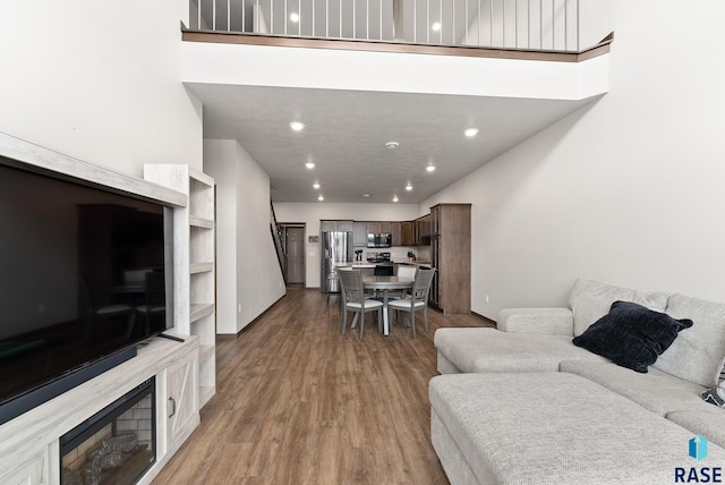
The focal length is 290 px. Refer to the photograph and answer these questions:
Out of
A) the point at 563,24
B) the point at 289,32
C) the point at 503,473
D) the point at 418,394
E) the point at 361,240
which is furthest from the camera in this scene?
the point at 361,240

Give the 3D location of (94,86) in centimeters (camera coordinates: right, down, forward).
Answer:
(-147, -85, 161)

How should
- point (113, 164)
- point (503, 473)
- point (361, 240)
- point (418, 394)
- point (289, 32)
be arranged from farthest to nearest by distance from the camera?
1. point (361, 240)
2. point (289, 32)
3. point (418, 394)
4. point (113, 164)
5. point (503, 473)

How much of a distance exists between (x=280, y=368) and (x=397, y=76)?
9.81ft

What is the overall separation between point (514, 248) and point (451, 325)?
152 centimetres

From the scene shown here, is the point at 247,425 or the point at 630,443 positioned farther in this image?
the point at 247,425

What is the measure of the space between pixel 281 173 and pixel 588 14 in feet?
15.4

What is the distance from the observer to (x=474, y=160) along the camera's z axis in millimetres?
4719

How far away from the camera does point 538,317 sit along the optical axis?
2568 mm

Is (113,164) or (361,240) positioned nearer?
(113,164)

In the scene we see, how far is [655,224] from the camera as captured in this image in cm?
225

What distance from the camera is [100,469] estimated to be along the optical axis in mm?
1244

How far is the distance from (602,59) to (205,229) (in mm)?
3724

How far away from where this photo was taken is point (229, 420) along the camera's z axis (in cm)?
205

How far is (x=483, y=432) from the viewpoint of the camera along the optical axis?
1.12 meters

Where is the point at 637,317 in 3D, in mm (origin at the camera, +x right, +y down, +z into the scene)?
(1777, 487, 1904)

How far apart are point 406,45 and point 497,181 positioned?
2.63 meters

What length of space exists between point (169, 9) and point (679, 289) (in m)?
4.39

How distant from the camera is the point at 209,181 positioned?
225 centimetres

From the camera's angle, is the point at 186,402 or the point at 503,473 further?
the point at 186,402

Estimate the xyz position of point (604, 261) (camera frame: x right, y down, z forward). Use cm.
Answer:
(221, 17, 269)

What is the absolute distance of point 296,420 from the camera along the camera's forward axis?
6.74 ft

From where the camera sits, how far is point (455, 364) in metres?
2.26
